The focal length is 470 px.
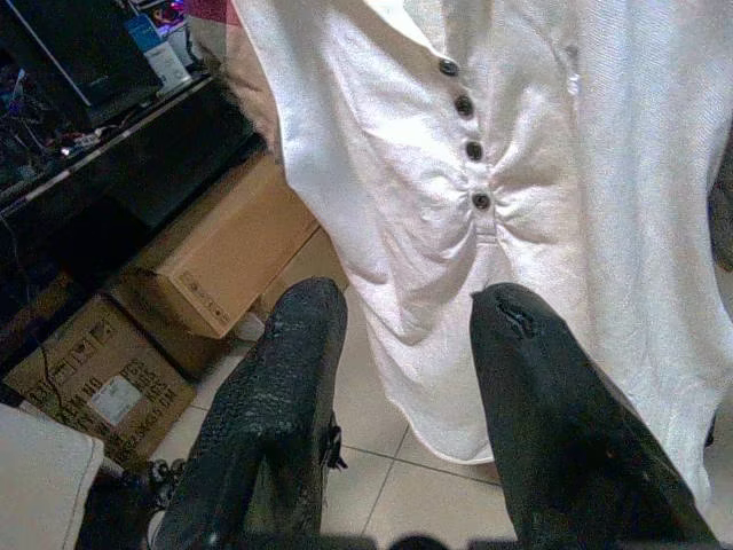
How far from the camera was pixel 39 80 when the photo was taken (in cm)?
81.1

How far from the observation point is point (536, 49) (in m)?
0.210

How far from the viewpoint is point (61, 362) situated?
1.050m

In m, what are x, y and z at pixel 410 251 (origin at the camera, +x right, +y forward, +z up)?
(0.029, 0.339, 0.018)

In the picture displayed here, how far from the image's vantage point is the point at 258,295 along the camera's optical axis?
3.832 feet

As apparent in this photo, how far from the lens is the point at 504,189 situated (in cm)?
27.2

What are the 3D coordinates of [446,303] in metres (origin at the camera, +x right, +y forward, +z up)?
(0.058, 0.354, -0.021)

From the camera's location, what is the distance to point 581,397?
0.208 feet

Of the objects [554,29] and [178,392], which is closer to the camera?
[554,29]

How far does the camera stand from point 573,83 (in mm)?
207

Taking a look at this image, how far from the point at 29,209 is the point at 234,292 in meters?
0.450

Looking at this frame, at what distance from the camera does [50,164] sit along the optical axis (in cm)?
84.2

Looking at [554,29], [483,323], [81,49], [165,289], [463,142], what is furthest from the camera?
[165,289]

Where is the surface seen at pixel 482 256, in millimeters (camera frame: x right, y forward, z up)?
(75, 309, 13)

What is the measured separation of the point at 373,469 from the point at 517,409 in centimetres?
93.8

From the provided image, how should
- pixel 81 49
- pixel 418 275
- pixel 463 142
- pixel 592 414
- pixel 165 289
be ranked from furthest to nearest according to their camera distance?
pixel 165 289 > pixel 81 49 > pixel 418 275 > pixel 463 142 > pixel 592 414

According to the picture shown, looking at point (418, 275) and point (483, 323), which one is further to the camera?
point (418, 275)

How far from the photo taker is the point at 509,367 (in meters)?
0.076

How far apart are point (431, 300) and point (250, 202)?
0.871 meters

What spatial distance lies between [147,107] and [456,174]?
87.2 cm

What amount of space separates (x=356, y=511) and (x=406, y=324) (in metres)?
0.639

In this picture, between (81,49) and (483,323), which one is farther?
(81,49)
